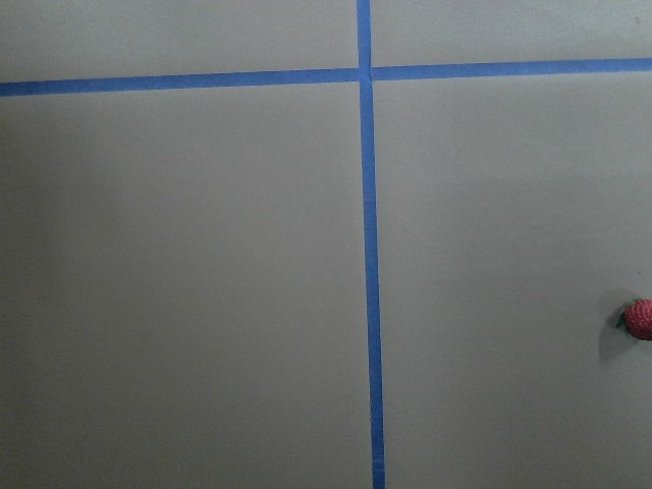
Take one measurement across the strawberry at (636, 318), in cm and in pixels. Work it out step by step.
Actual span ≈ 2.8 cm
Opposite edges: (636, 300), (636, 337)
Span in pixels = 337 − 300 = 37 px
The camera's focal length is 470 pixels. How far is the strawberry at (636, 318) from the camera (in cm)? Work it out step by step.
Depth = focal length × actual span ÷ span in pixels = 470 × 2.8 ÷ 37 = 35.6 cm
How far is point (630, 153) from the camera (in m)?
0.357
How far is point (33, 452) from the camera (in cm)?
37.0
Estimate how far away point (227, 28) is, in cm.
34.7
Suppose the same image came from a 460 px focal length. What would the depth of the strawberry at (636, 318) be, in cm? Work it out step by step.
Depth = focal length × actual span ÷ span in pixels = 460 × 2.8 ÷ 37 = 34.8 cm
